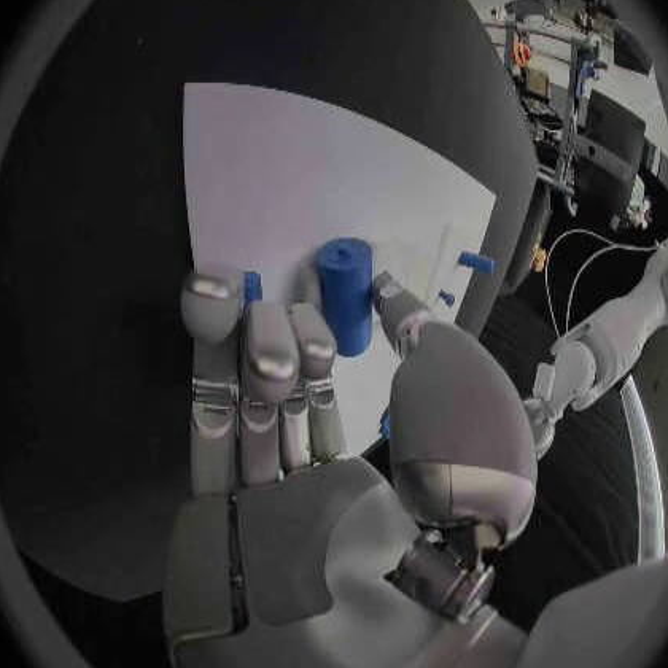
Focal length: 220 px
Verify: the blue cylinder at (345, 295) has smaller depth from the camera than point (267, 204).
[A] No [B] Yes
[A] No
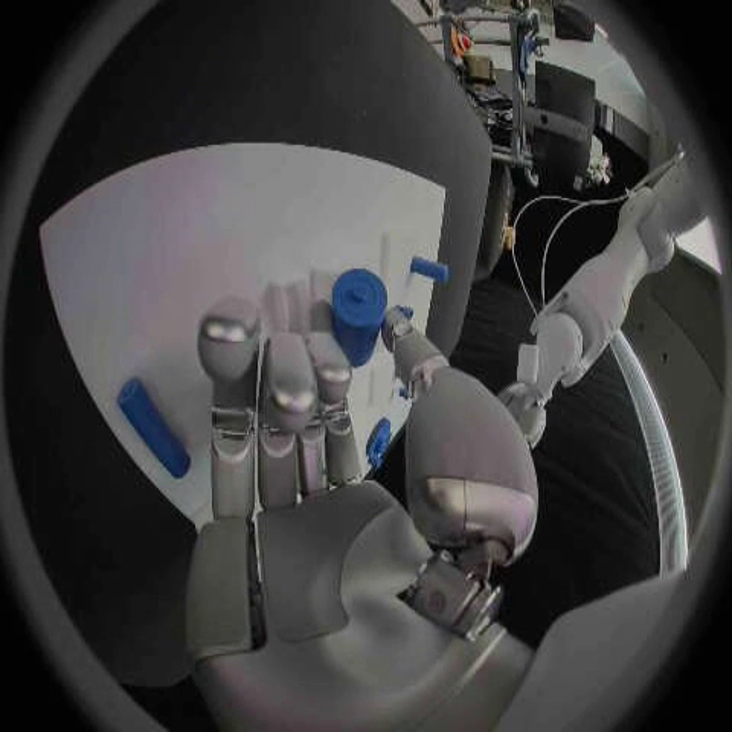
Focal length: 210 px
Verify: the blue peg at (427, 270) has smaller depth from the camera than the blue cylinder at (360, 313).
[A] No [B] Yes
[A] No
